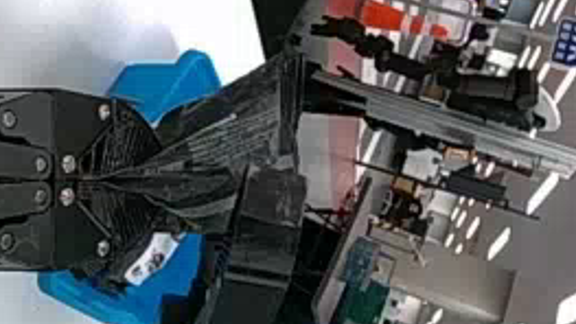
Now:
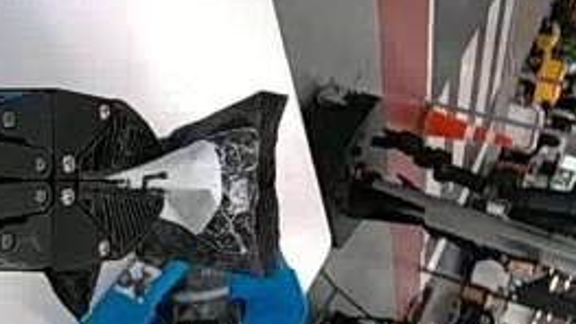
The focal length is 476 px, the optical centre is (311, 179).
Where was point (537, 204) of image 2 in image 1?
[475, 91]
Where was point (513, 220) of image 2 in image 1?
[450, 108]
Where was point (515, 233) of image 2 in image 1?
[452, 120]
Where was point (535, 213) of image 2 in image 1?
[473, 99]
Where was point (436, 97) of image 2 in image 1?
out of view
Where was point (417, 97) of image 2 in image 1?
out of view
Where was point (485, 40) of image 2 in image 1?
out of view
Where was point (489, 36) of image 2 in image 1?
out of view
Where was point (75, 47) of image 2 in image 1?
out of view
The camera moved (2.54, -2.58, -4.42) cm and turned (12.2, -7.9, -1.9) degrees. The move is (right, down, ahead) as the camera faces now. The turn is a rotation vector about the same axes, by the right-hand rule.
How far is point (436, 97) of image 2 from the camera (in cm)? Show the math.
Same point in image 1: out of view, so can't triangulate
Estimated depth: about 436.4 cm
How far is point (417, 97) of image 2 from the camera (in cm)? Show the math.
Same point in image 1: out of view, so can't triangulate
Estimated depth: about 386.9 cm
